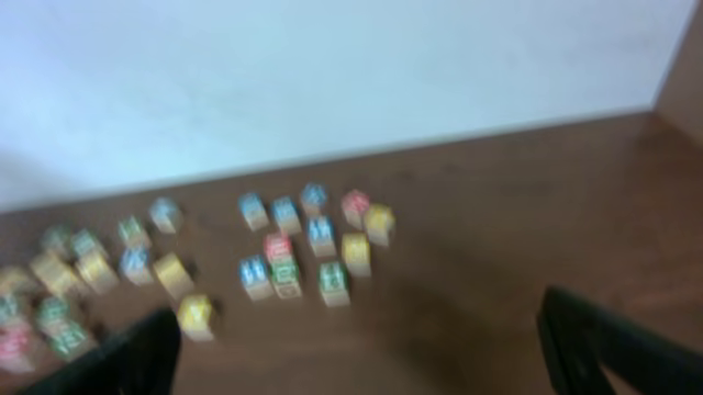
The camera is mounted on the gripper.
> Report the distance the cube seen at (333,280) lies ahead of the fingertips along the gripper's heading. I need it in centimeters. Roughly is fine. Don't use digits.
Twenty-seven centimetres
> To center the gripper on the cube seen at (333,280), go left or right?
Left
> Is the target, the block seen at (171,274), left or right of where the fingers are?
Left
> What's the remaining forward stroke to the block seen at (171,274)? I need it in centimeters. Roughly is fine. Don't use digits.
Twenty-nine centimetres
